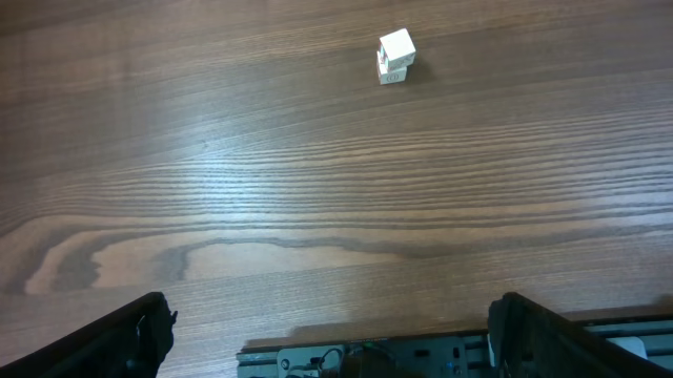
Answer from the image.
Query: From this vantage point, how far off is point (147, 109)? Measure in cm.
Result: 45.3 centimeters
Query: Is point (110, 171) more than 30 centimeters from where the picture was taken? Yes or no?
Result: yes
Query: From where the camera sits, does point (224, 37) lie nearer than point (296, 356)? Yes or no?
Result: no
